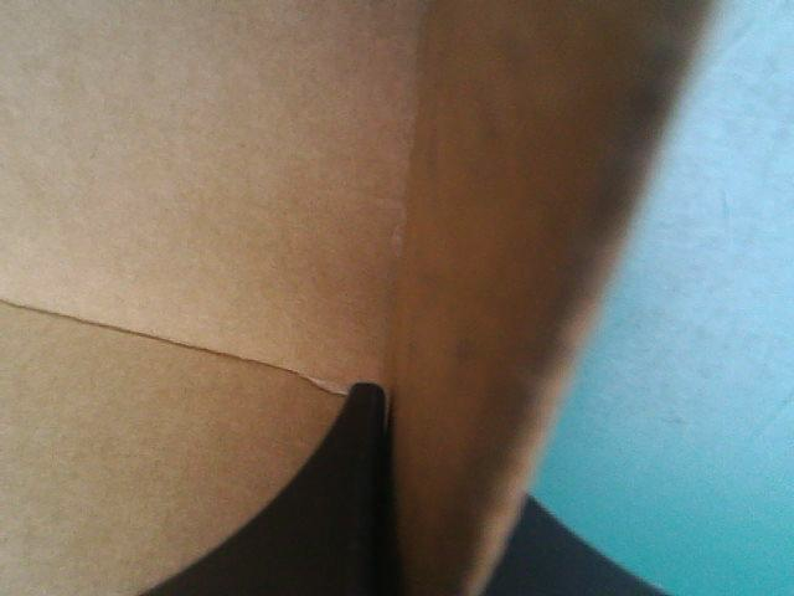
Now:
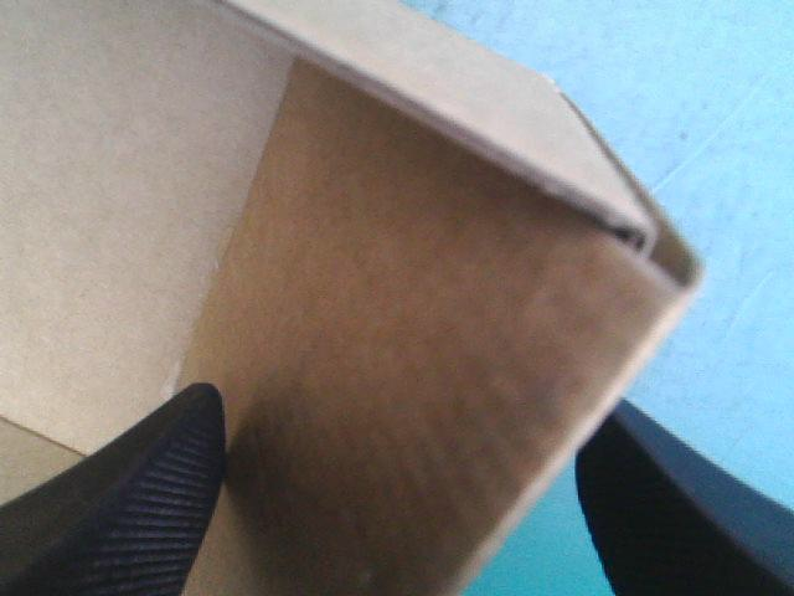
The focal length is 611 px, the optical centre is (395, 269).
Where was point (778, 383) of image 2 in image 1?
out of view
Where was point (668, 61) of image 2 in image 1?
out of view
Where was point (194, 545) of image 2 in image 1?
on the gripper
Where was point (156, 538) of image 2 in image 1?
on the gripper
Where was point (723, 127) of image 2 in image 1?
out of view
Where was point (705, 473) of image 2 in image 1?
on the gripper
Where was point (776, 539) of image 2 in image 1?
on the gripper
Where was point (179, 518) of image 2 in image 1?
on the gripper
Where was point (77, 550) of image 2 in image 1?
on the gripper
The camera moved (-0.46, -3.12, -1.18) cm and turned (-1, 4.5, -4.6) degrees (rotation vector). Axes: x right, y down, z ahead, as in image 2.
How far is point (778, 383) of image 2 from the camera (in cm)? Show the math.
In image 1: out of view, so can't triangulate
Depth: about 18.9 cm
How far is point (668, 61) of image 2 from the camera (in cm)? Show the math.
In image 1: out of view, so can't triangulate
Depth: about 17.5 cm
